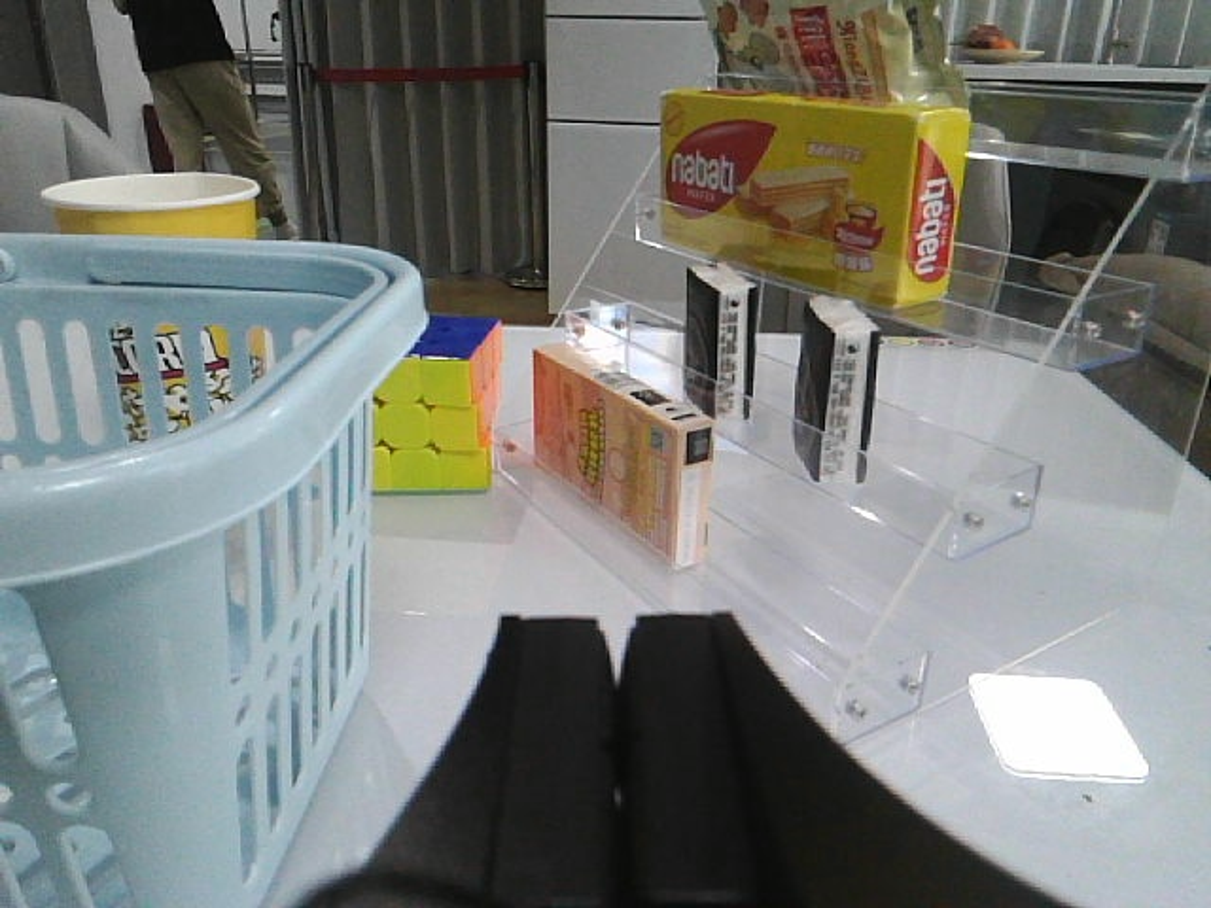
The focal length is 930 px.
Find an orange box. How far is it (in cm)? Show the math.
Position in the image: (822, 193)
Edge pixels: (802, 281), (817, 99)
Size in the image = √((817 − 802)² + (281 − 99)²) = 183 px
Real size ≈ 9.1 cm
Depth = focal length × real size / size in the image = 930 × 9.1 / 183 = 46.2 cm
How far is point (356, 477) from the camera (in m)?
0.340
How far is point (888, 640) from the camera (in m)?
0.446
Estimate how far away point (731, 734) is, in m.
0.092
